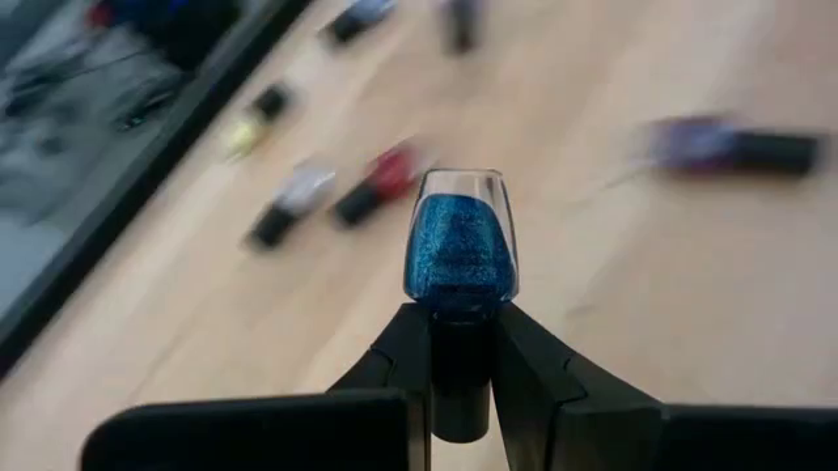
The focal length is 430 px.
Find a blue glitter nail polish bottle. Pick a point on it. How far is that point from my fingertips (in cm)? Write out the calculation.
Where the fingertips would meet: pixel (461, 314), depth ≈ 11.0 cm
Blue glitter nail polish bottle: pixel (461, 263), depth ≈ 8.9 cm
Ahead = object depth - fingertip depth = 8.9 - 11.0 = -2.1 cm
Right of the fingertips ≈ -0.2 cm
Down from the fingertips ≈ -1.4 cm
Total distance = √(ahead² + right² + down²) = √((-2.1)² + (-0.2)² + (-1.4)²) = 2.5 cm
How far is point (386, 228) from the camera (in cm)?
22.9
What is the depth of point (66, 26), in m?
1.95
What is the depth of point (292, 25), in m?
0.34
